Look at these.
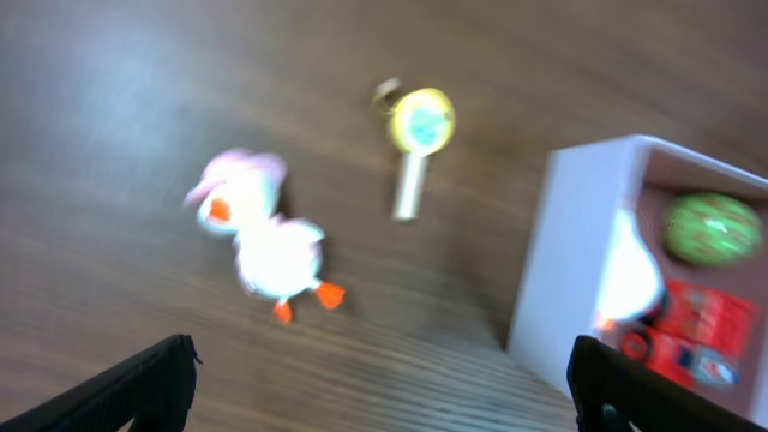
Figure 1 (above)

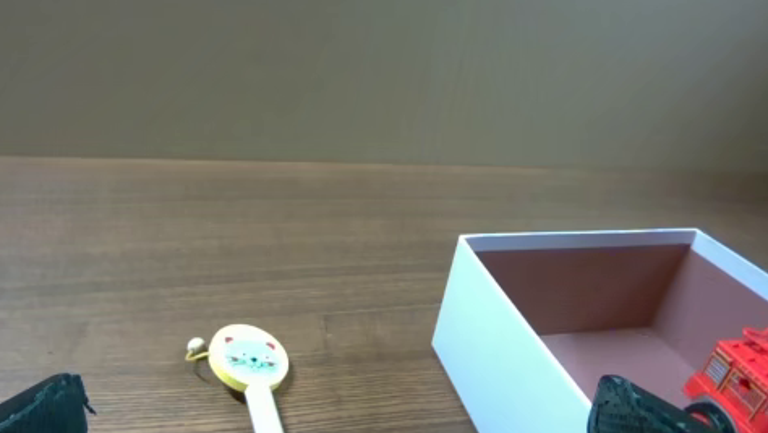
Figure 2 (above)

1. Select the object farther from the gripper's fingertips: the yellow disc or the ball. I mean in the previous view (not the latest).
the ball
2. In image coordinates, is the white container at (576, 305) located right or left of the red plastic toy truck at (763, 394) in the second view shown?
left
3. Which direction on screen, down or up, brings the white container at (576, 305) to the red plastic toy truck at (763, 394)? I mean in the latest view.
down
